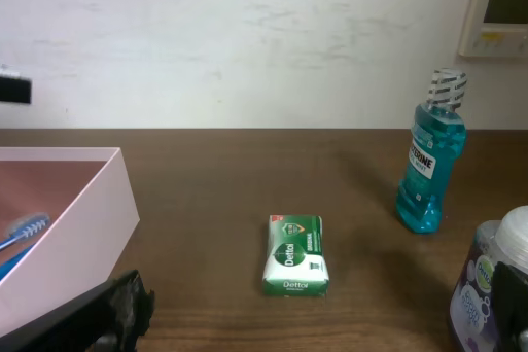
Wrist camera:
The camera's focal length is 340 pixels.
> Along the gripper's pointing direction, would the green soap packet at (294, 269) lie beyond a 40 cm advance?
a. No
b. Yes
a
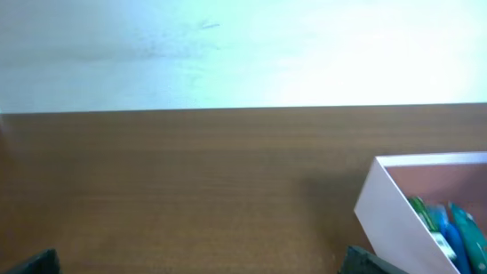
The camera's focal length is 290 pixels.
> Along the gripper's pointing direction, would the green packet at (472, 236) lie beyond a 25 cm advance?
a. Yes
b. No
b
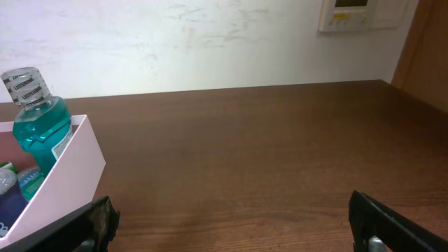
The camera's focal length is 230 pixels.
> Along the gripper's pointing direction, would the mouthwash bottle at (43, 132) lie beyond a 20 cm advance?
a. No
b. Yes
a
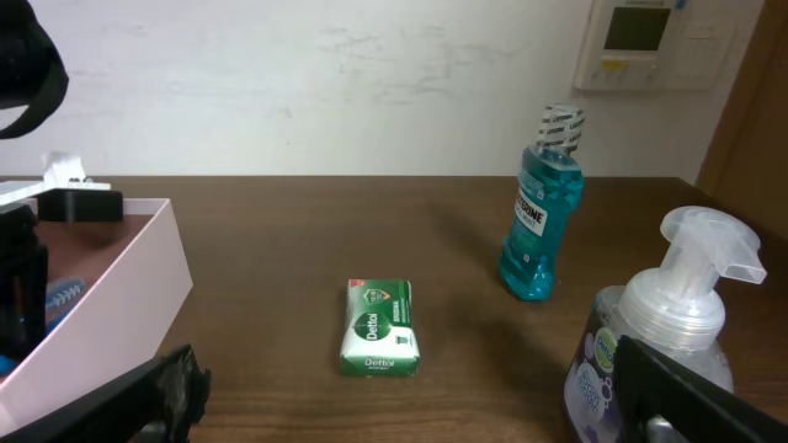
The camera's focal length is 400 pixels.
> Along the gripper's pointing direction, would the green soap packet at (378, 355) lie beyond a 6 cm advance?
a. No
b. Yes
b
